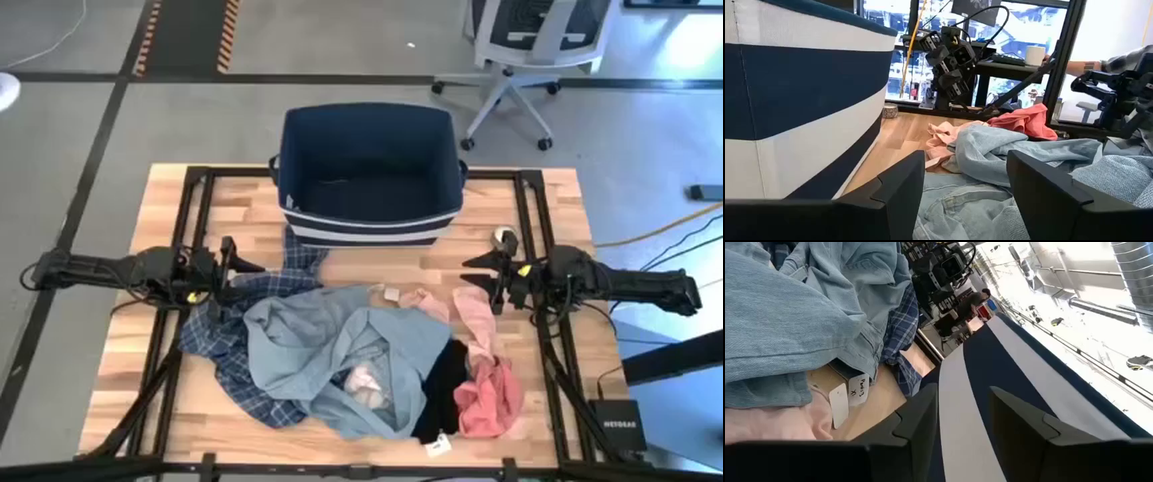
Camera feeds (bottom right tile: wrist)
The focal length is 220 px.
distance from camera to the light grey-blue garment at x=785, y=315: 7.3 in.
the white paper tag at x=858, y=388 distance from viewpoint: 12.4 in.
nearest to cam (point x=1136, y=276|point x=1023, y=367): Point x=1023, y=367.
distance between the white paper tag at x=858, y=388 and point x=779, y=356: 6.1 in.
